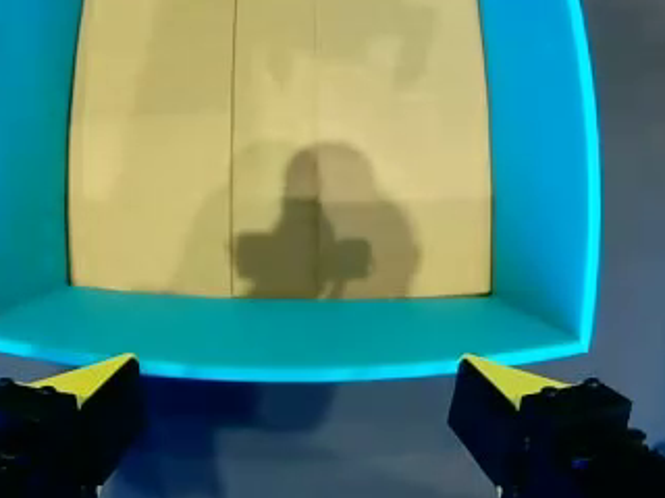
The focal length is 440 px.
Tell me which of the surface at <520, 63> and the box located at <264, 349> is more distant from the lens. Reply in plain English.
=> Between the surface at <520, 63> and the box located at <264, 349>, the one lying at greater depth is the surface at <520, 63>.
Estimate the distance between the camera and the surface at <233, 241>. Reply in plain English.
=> The camera is separated from the surface at <233, 241> by 335 mm.
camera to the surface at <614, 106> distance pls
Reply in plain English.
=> The estimated depth of the surface at <614, 106> from the camera is 353 mm.
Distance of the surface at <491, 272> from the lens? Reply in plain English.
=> The camera sees the surface at <491, 272> at a depth of 355 mm.
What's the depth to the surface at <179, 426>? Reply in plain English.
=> Looking through the camera, the surface at <179, 426> is about 356 mm away.
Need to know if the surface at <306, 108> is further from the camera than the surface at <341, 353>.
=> yes
